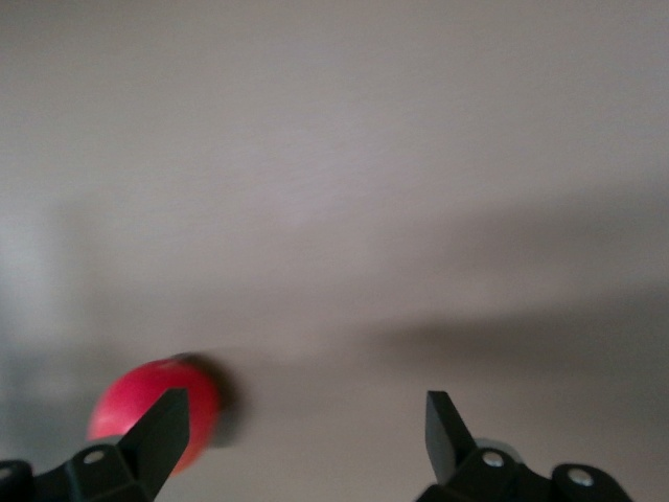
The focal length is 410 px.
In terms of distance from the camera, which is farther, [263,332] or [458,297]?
[263,332]

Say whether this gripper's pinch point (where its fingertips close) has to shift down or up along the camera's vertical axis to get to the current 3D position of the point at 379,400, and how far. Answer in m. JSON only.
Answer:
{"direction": "down", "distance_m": 0.042}

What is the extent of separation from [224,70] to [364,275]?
0.17 meters

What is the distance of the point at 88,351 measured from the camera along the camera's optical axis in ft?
1.14

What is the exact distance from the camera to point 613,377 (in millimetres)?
233

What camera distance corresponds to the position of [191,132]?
28.9 cm

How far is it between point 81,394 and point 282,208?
262mm

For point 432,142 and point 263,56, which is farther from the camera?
point 263,56

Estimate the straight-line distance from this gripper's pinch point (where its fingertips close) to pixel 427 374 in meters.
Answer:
0.12

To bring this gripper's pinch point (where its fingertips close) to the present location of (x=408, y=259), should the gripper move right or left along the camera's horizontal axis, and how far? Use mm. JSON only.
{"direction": "right", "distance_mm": 56}

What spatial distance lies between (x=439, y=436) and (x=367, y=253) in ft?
0.49

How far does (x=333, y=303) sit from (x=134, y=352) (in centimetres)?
18.3

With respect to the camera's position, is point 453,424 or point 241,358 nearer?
point 453,424

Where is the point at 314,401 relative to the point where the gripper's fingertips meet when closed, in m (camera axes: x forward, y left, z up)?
(0.129, 0.006, -0.048)

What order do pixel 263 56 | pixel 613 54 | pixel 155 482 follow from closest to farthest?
pixel 155 482
pixel 613 54
pixel 263 56

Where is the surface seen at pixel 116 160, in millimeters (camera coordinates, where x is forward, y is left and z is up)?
(311, 171, 71)

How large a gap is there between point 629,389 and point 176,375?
0.29 m

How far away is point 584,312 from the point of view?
0.763 feet

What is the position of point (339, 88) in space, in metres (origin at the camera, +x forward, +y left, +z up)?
(0.254, -0.001, 0.104)

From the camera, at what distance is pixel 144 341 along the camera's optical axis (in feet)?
1.08

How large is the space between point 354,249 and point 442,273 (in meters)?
0.06

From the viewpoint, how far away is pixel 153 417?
0.13 metres

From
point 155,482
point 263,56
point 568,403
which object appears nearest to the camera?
point 155,482

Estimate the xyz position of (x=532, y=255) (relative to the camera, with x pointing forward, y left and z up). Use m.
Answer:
(0.236, -0.115, -0.002)

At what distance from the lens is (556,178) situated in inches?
8.93

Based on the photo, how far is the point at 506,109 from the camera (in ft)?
0.75

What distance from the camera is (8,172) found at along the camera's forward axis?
343 mm
